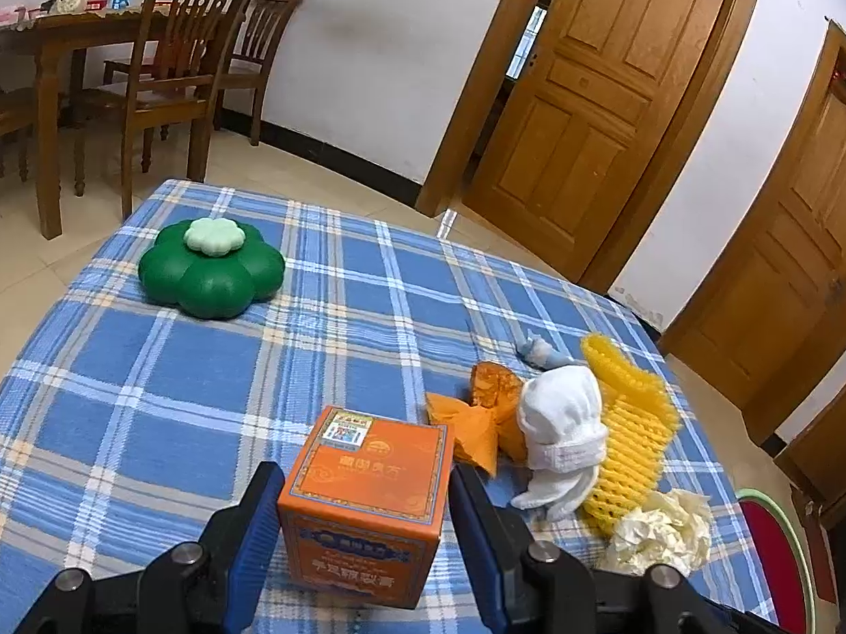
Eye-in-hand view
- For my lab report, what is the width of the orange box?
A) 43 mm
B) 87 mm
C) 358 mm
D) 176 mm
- A)
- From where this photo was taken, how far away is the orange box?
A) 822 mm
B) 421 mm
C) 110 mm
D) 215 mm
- C)
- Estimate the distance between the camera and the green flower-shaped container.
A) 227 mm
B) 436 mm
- A)
